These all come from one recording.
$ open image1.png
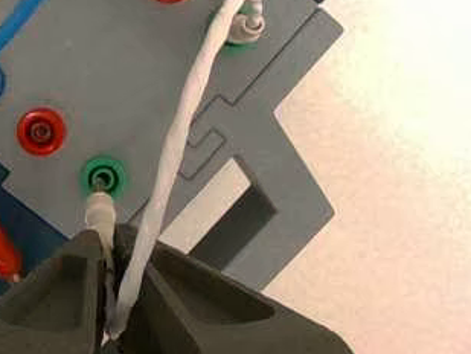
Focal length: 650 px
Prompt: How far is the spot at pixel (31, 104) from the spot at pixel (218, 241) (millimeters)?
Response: 79 millimetres

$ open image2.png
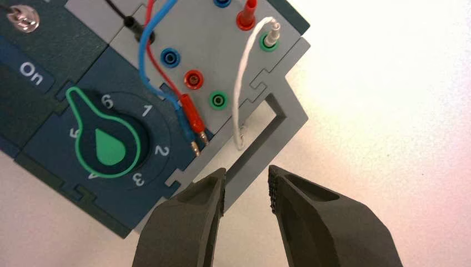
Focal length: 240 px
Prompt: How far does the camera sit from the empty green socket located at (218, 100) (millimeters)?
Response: 176 millimetres

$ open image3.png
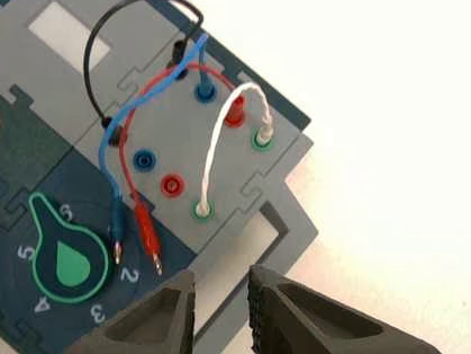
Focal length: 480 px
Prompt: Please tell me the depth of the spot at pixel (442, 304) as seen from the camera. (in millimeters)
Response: 383 millimetres

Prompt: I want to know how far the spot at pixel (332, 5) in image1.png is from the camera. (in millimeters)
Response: 282 millimetres

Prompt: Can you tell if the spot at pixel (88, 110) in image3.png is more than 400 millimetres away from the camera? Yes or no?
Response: no

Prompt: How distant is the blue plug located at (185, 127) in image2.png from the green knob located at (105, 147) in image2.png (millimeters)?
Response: 53 millimetres

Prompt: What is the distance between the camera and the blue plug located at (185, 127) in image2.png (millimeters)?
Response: 163 millimetres

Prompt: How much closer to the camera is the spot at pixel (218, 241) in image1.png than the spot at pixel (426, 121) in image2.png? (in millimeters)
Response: 65 millimetres

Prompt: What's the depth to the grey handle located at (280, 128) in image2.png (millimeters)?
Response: 183 millimetres

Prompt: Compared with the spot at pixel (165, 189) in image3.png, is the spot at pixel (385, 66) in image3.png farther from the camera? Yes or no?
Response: yes

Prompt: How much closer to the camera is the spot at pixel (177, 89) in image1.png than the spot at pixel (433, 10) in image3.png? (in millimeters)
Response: 236 millimetres

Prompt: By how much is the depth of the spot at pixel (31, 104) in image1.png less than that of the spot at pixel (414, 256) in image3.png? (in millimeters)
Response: 208 millimetres

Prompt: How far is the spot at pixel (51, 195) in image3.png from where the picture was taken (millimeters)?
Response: 275 millimetres

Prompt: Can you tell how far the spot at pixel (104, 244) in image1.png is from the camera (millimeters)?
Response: 127 millimetres

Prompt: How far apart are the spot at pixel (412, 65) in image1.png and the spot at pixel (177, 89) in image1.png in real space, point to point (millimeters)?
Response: 143 millimetres

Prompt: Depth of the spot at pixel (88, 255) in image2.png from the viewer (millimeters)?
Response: 272 millimetres

